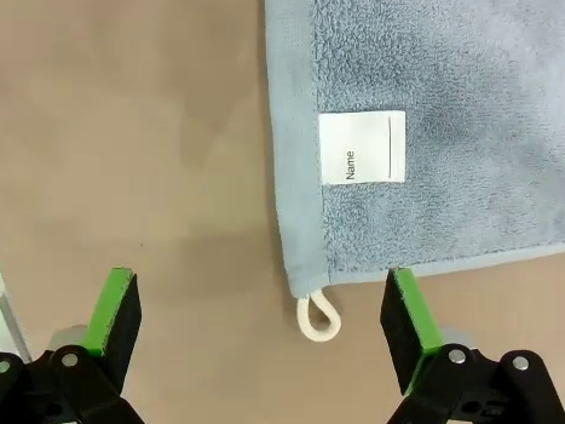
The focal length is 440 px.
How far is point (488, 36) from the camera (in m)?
0.155
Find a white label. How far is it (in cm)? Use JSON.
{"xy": [362, 143], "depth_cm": 17.3}
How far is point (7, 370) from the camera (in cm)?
8.2
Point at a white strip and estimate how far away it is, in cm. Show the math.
Position in the image: (316, 334)
Edge pixels: (299, 326), (334, 309)
Size in pixels = √((334 − 299)² + (326 − 309)²) = 39 px
Actual size ≈ 1.9 cm
Distance from the camera = focal length × actual size / size in pixels = 440 × 1.9 / 39 = 21.4 cm
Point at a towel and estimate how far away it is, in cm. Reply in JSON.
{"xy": [448, 4], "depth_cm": 15.1}
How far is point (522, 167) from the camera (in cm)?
17.6
